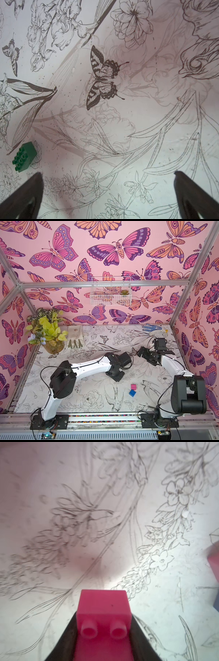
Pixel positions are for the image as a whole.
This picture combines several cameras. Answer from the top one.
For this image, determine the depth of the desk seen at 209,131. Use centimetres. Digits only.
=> 13.8
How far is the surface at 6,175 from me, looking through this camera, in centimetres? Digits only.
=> 38.7
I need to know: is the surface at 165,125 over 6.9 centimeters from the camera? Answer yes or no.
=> Yes.
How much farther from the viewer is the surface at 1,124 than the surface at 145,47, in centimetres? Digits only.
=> 21.9
